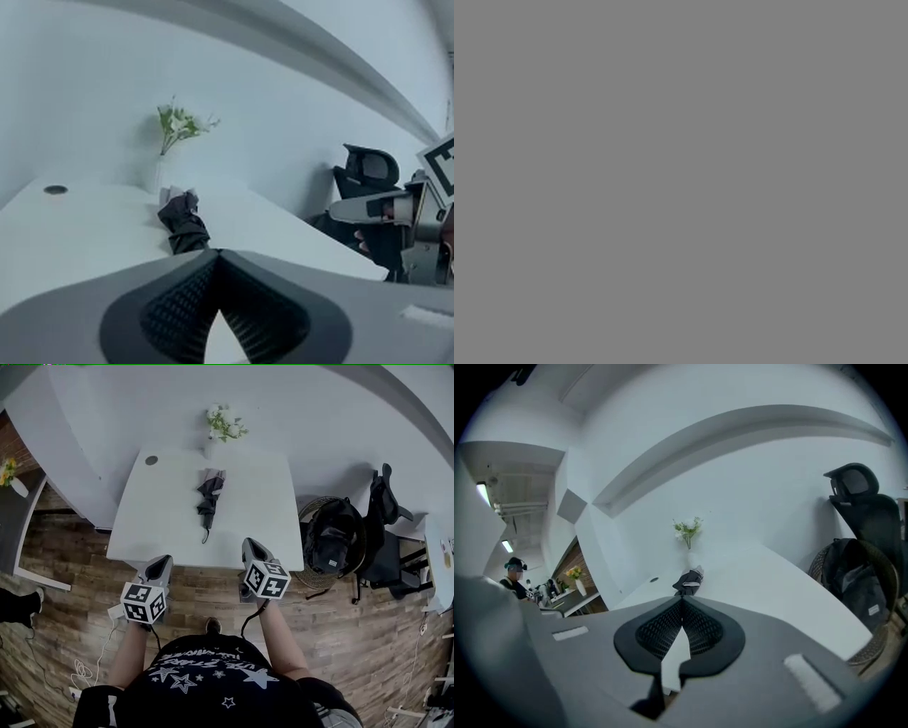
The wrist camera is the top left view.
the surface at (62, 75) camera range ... 45 centimetres.
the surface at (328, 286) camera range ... 8 centimetres.
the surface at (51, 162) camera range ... 51 centimetres.
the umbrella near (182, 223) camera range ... 40 centimetres.
